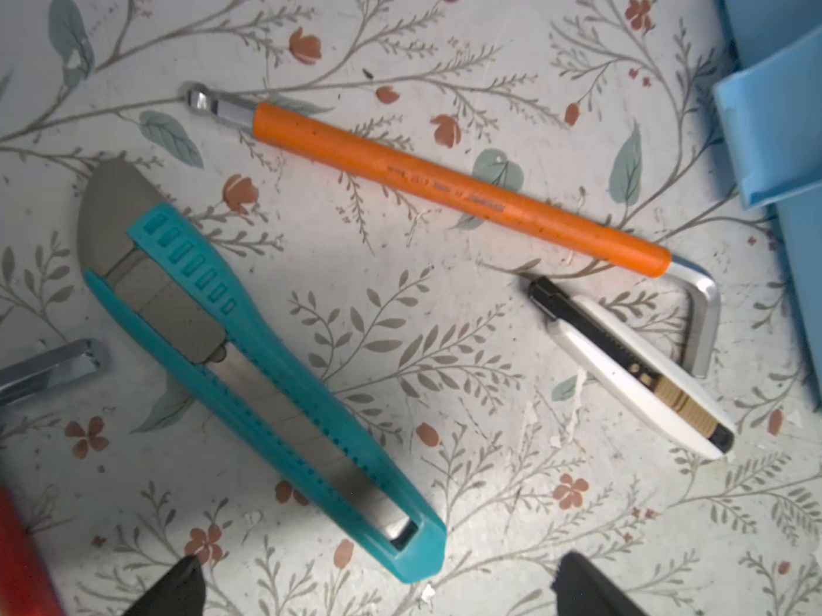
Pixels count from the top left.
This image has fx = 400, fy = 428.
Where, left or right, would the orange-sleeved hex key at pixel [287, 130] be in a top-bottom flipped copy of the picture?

left

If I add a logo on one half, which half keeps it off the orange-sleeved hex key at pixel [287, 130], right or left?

right

